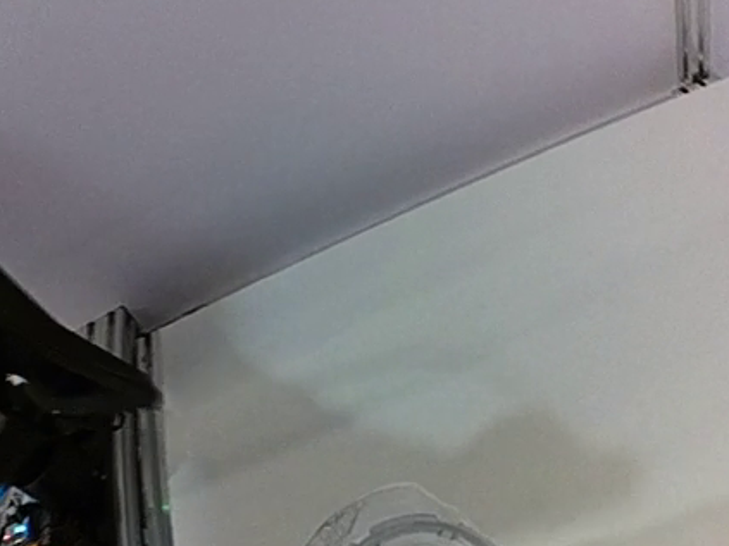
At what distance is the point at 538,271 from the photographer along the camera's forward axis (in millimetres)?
461

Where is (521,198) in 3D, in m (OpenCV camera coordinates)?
(0.144, -0.069, 0.525)

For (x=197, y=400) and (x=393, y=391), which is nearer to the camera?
(x=393, y=391)

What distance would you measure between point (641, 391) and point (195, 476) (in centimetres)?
33.8

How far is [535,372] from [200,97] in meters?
0.367

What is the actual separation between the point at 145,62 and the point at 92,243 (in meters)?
0.196

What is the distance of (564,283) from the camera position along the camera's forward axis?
444 mm

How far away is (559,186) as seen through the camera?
0.521 meters

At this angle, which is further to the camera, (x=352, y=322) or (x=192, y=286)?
(x=192, y=286)

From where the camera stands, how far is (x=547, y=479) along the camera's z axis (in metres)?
0.341

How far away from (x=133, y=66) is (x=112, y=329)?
0.280 m

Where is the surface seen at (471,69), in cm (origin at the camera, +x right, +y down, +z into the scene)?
(10.5, -20.5, 56.1)

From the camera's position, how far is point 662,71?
625 millimetres

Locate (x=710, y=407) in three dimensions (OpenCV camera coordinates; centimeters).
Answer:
(22.5, 8.8, 33.0)

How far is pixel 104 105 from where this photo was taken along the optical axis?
1.564 feet

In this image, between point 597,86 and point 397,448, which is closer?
point 397,448

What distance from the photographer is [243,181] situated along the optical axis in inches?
22.35

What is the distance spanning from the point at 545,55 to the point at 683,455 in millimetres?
430

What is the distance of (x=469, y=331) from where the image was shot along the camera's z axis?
17.49 inches

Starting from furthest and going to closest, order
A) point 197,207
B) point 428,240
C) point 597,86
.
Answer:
point 597,86 > point 197,207 > point 428,240

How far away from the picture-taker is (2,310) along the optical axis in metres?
0.162

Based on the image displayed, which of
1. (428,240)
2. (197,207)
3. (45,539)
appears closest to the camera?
(45,539)

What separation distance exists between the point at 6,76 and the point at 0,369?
14.27 inches
